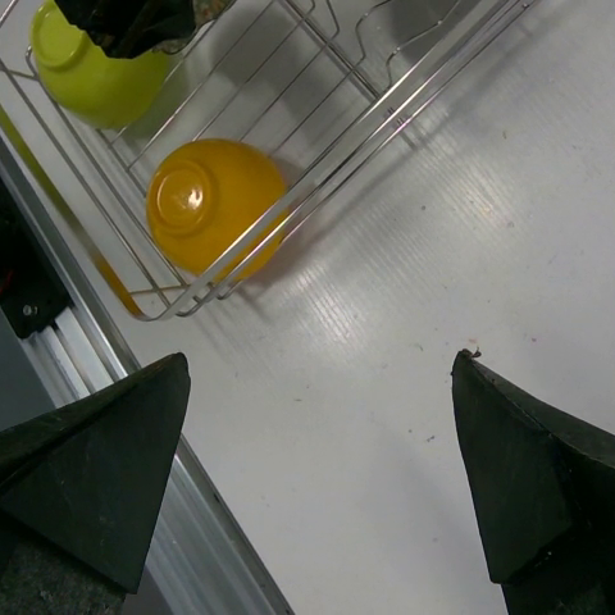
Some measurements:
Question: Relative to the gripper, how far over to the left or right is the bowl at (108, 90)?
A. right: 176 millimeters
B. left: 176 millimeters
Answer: B.

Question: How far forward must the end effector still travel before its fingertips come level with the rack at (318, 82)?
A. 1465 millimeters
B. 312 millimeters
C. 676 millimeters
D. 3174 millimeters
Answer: B.

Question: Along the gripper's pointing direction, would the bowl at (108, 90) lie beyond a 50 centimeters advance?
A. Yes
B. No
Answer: B.

